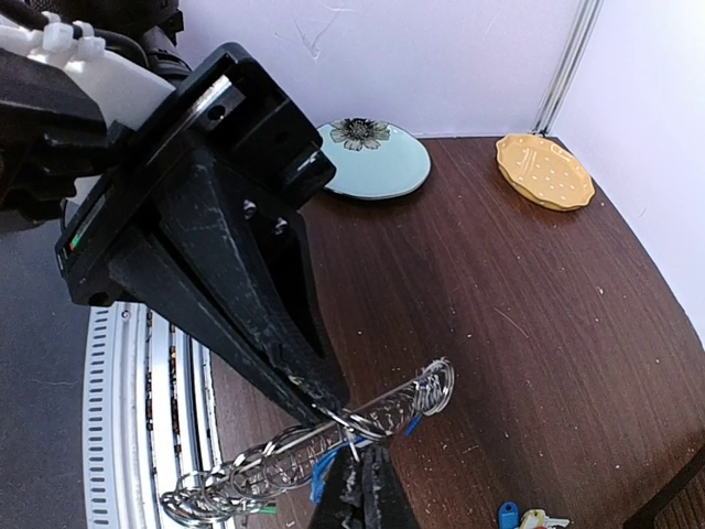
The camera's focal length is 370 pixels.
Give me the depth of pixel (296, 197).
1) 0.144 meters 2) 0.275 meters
1)

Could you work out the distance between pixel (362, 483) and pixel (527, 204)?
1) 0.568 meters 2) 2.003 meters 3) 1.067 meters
1)

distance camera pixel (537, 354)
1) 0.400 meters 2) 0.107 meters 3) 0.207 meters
1)

